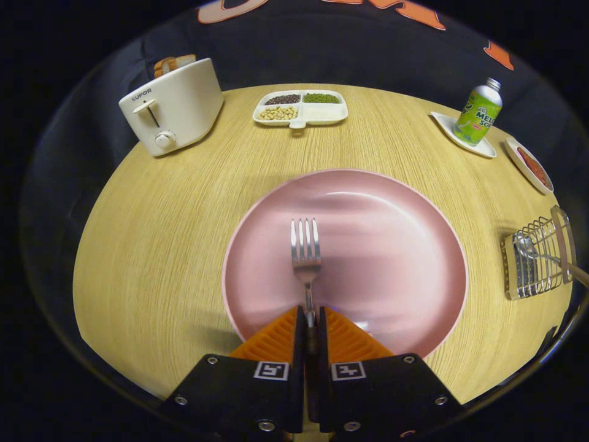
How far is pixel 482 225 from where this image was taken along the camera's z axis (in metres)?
0.171

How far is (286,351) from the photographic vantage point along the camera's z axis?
0.081m

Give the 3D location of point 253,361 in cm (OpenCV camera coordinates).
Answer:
(-2.0, 6.8, 6.4)

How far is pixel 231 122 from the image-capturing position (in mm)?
311

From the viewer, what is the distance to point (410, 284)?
14.9 cm

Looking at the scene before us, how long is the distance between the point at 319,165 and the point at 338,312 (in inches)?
7.33

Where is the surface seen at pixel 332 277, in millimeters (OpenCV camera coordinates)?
(31, 54, 161)

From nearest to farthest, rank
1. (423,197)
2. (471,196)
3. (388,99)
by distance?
(423,197), (471,196), (388,99)

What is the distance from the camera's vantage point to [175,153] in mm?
281

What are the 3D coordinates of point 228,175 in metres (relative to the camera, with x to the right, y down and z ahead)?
(-0.083, -0.066, 0.238)

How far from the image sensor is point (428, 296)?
138 mm

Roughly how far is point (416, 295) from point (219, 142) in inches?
13.46

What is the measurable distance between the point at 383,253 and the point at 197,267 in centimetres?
18.0

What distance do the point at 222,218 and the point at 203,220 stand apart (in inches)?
0.94

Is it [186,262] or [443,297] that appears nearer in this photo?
[443,297]

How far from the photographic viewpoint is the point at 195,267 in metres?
0.181

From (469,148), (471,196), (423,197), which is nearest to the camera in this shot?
(423,197)

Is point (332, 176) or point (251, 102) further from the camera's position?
point (251, 102)

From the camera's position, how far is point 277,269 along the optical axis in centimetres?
16.5

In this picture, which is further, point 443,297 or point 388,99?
point 388,99

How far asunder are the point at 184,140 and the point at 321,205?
0.246m

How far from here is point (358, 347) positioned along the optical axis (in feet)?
0.260

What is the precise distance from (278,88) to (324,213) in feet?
1.409
